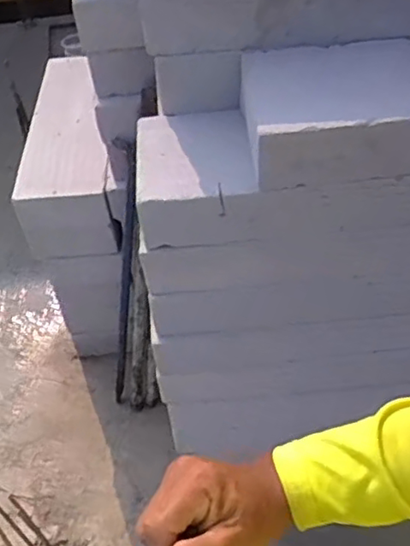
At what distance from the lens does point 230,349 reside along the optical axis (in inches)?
42.45

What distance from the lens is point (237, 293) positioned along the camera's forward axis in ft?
3.20

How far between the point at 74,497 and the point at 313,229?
3.289ft

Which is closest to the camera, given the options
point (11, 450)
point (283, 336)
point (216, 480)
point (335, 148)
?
point (216, 480)

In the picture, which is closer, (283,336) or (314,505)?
(314,505)

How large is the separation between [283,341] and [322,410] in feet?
0.74

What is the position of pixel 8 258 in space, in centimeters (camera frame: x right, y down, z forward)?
(-66.7, -5.2, 209.9)

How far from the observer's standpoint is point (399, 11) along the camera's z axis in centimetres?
81.8

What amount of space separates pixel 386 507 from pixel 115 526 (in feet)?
3.76

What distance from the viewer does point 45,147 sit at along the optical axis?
1.45 m

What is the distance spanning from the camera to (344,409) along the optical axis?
47.99 inches

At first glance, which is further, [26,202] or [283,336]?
[26,202]

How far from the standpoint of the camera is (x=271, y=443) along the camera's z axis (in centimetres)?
124.9

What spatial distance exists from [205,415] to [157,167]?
0.54 m

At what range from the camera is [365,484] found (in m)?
0.44

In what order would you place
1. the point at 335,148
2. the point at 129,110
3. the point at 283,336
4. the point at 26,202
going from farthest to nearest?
the point at 26,202
the point at 129,110
the point at 283,336
the point at 335,148

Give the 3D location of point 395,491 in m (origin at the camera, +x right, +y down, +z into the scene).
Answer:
(0.135, 0.154, 0.442)

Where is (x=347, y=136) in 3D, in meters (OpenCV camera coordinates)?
(0.180, -0.172, 0.752)

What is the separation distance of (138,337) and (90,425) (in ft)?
0.95

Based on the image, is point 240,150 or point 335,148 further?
point 240,150

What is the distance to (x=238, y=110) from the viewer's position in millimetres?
920

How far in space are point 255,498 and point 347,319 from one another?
64.7cm

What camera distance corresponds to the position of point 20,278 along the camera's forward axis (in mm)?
2092
